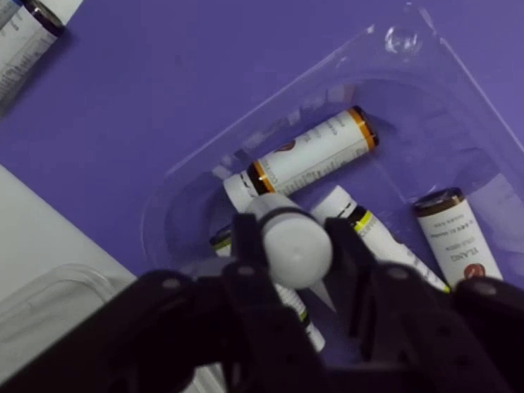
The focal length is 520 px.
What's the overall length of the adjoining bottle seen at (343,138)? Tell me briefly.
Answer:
It comes to about 3.0 in.
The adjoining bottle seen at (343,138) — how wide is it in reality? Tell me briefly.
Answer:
0.9 in wide.
